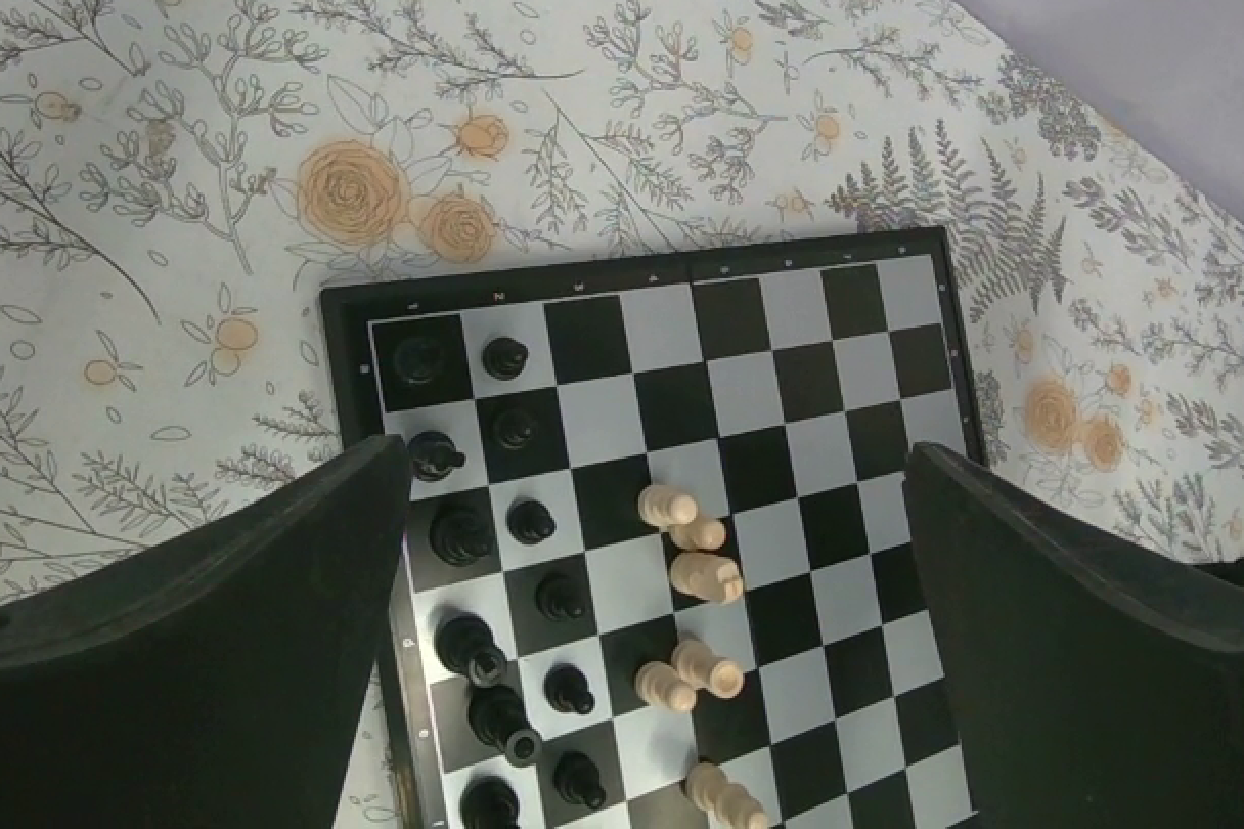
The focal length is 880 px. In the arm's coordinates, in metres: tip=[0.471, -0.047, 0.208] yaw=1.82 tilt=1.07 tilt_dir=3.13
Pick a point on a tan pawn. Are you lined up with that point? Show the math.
Tan pawn: at (702, 572)
Going straight down, the gripper lands at: (456, 464)
Offset right in the picture ≈ 0.089 m
Offset up in the picture ≈ -0.038 m
Picture right, in the arm's axes = (cos(yaw), sin(yaw)) = (cos(1.82), sin(1.82)) = (-0.247, 0.969)
Picture up, in the arm's axes = (-sin(yaw), cos(yaw)) = (-0.969, -0.247)
Move = offset right · picture right + offset up · picture up = 0.089 · (-0.247, 0.969) + (-0.038) · (-0.969, -0.247) = (0.015, 0.096) m
Target = tip + move = (0.471, -0.047) + (0.015, 0.096) = (0.486, 0.049) m
Length of the move = √(0.015² + 0.096²) = 0.097 m
Lined up (within 0.02 m)? 0.097 ≥ 0.02, so no
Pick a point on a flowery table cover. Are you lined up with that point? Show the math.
Flowery table cover: at (213, 76)
Going straight down, the gripper lands at: (456, 464)
Offset right in the picture ≈ -0.083 m
Offset up in the picture ≈ 0.135 m
Picture right, in the arm's axes = (cos(yaw), sin(yaw)) = (cos(1.82), sin(1.82)) = (-0.247, 0.969)
Picture up, in the arm's axes = (-sin(yaw), cos(yaw)) = (-0.969, -0.247)
Move = offset right · picture right + offset up · picture up = -0.083 · (-0.247, 0.969) + 0.135 · (-0.969, -0.247) = (-0.110, -0.114) m
Target = tip + move = (0.471, -0.047) + (-0.110, -0.114) = (0.361, -0.161) m
Length of the move = √((-0.110)² + (-0.114)²) = 0.158 m
Lined up (within 0.02 m)? 0.158 ≥ 0.02, so no
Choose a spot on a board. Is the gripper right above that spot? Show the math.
Board: at (743, 373)
Going straight down, the gripper lands at: (456, 464)
Offset right in the picture ≈ 0.121 m
Offset up in the picture ≈ 0.039 m
Picture right, in the arm's axes = (cos(yaw), sin(yaw)) = (cos(1.82), sin(1.82)) = (-0.247, 0.969)
Picture up, in the arm's axes = (-sin(yaw), cos(yaw)) = (-0.969, -0.247)
Move = offset right · picture right + offset up · picture up = 0.121 · (-0.247, 0.969) + 0.039 · (-0.969, -0.247) = (-0.068, 0.108) m
Target = tip + move = (0.471, -0.047) + (-0.068, 0.108) = (0.403, 0.061) m
Length of the move = √((-0.068)² + 0.108²) = 0.128 m
Lined up (within 0.02 m)? 0.128 ≥ 0.02, so no
